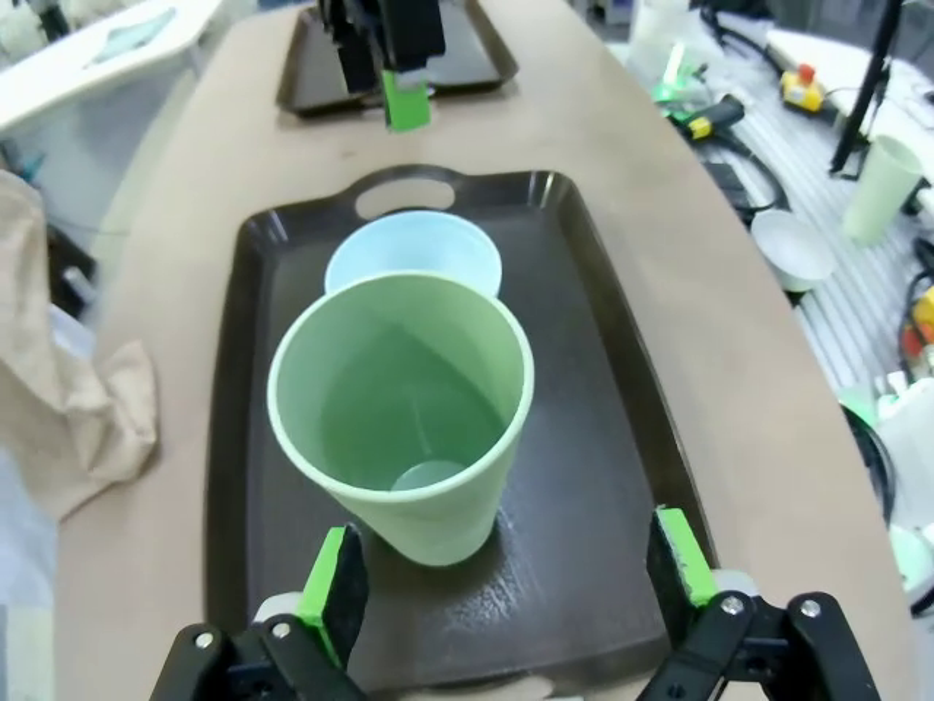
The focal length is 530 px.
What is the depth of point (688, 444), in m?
0.323
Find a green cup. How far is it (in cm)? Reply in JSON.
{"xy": [400, 425], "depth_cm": 26.6}
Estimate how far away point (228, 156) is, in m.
0.501
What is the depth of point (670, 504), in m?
0.292
